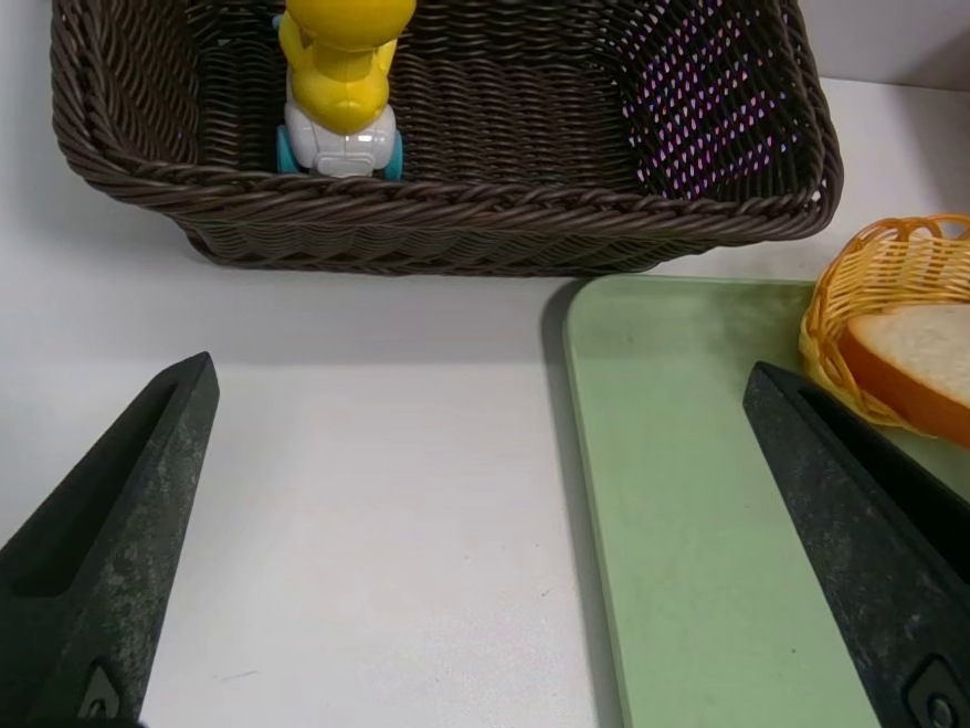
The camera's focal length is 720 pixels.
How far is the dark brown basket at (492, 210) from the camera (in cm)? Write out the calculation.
Physical size: about 29.4 cm
Edge pixels: (56, 138), (836, 138)
Size in the image = 836 - 56 = 780 px
Depth = focal length * physical size / size in the image = 720 * 29.4 / 780 = 27.1 cm
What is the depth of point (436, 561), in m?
0.30
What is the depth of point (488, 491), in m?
0.31
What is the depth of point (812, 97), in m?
0.30
